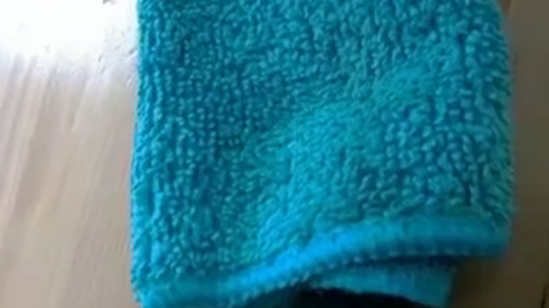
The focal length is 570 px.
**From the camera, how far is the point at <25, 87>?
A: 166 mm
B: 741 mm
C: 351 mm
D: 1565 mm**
A

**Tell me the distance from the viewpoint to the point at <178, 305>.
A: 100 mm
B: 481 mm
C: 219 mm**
A

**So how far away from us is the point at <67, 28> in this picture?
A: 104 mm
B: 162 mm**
B

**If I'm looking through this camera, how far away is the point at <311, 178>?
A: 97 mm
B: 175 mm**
A

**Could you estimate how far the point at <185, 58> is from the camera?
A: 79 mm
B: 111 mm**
B

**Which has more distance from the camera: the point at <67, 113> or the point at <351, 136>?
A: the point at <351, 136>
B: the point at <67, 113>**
B

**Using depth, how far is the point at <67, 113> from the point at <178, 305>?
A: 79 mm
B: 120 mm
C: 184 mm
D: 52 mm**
A

